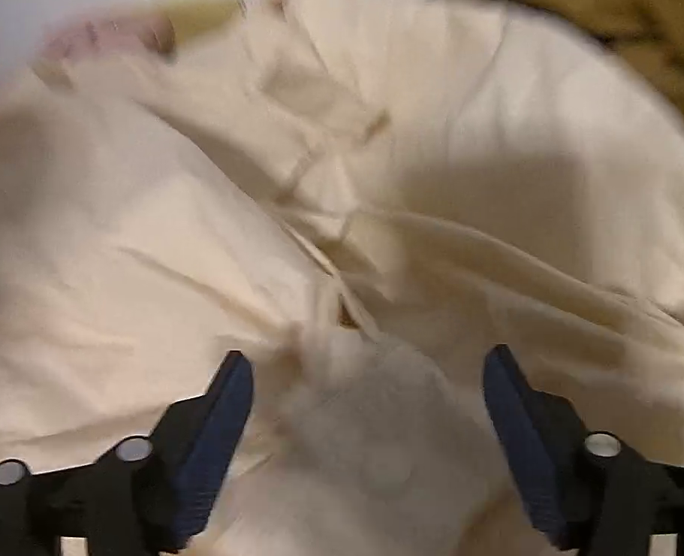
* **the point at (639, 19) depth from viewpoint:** 140 mm
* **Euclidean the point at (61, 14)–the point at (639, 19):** 653 mm
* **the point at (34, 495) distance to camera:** 60 mm
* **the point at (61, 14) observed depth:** 477 mm
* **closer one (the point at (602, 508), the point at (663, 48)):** the point at (602, 508)
